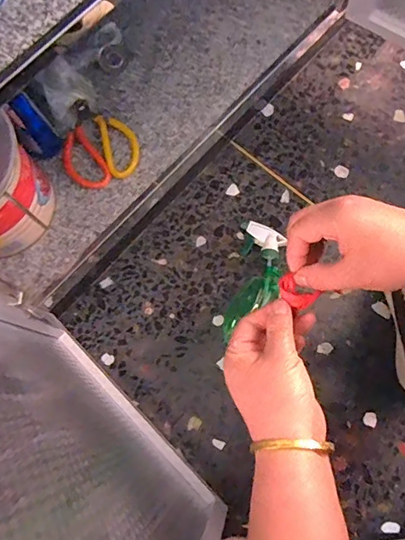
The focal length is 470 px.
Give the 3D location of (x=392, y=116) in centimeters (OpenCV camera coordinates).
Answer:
(32.8, -26.5, 79.2)

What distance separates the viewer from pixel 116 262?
0.771 m

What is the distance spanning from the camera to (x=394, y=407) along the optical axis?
26.21 inches

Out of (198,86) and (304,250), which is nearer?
(304,250)

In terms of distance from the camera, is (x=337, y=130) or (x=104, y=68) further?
(x=337, y=130)

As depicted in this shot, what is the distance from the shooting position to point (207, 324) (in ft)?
2.403

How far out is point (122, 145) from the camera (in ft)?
2.218

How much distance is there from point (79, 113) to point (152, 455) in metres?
0.470

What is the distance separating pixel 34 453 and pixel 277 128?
658mm

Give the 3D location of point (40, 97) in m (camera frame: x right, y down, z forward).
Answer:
(-0.211, -0.227, 0.638)

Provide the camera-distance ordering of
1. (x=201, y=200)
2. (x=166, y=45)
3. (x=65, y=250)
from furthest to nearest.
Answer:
(x=201, y=200)
(x=166, y=45)
(x=65, y=250)

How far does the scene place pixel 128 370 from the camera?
71.8cm

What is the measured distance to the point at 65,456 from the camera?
35.1cm

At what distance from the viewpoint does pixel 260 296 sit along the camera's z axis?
69.5 centimetres

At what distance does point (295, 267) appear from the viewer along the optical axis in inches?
14.30

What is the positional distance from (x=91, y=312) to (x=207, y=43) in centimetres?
44.6

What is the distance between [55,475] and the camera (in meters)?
0.316

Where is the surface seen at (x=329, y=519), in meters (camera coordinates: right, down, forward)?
(0.082, 0.159, 0.293)

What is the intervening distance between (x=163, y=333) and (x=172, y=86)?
14.52 inches

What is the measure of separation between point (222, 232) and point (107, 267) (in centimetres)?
19.4

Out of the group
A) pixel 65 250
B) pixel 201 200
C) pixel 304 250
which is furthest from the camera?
pixel 201 200

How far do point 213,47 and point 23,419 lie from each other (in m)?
0.587

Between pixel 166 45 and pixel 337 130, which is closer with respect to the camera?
pixel 166 45
